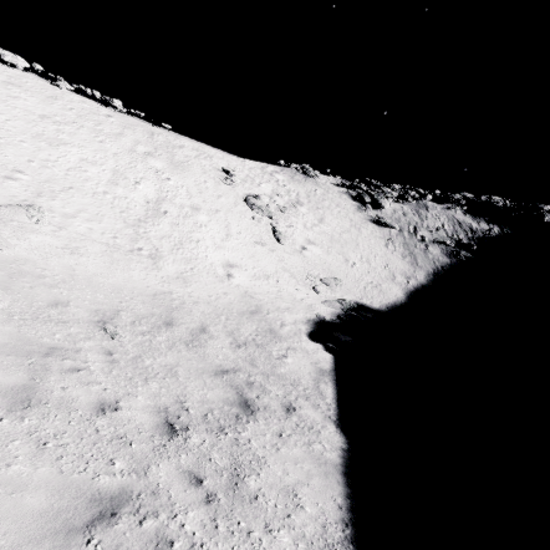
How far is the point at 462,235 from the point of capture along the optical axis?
1389 inches

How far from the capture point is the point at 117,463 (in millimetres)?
5321

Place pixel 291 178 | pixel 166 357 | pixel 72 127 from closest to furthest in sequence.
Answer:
pixel 166 357, pixel 72 127, pixel 291 178

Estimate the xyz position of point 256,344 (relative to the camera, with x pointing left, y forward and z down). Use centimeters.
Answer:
(56, 1311, 227)

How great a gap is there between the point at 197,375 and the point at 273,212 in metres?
20.7

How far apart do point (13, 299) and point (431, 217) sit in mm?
35773

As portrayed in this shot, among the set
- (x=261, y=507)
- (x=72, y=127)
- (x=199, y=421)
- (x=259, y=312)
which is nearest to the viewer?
(x=261, y=507)

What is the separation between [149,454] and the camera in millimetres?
5791

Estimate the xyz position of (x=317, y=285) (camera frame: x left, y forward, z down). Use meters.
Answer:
(-2.47, 22.36, 0.60)

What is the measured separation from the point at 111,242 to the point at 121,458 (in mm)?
11923

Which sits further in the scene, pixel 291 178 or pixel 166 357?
pixel 291 178

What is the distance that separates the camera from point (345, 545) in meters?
5.01

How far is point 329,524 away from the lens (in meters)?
5.36

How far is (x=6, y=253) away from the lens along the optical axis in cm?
1092

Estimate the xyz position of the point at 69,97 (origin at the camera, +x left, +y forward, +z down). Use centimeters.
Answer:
(1339, 2660, -1158)

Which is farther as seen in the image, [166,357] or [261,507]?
[166,357]

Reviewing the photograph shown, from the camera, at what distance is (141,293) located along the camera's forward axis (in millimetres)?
12911

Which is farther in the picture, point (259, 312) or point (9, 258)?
point (259, 312)

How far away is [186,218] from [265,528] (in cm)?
1909

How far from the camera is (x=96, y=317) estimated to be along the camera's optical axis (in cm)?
1016

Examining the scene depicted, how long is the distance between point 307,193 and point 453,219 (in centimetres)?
1454

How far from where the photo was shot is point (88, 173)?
2015 cm

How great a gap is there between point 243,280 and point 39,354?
11.8 meters
